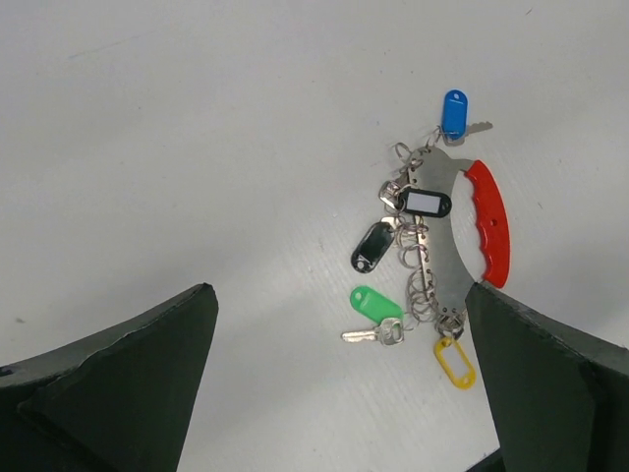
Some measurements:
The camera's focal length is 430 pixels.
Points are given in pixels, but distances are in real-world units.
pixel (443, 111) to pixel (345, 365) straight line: 24cm
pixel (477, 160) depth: 38cm
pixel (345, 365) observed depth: 35cm
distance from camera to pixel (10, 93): 35cm
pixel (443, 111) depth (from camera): 38cm
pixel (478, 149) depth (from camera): 39cm
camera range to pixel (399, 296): 36cm
